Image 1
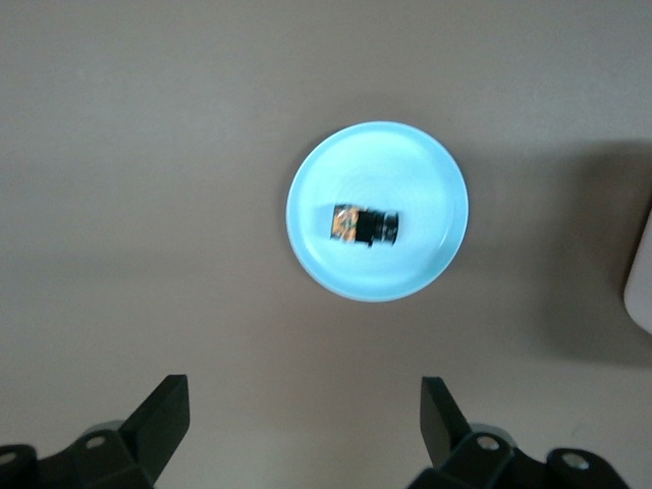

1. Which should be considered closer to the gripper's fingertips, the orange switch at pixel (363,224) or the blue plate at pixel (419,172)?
orange switch
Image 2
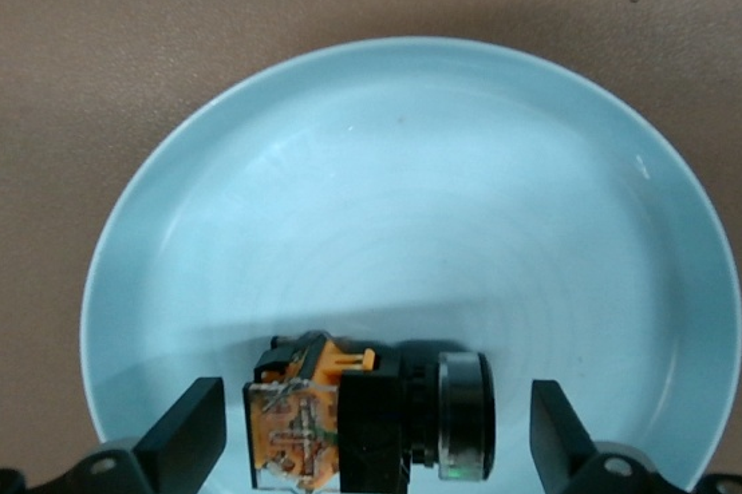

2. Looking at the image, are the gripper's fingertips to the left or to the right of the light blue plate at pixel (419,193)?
left
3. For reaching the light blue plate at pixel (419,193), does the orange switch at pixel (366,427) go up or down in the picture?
up
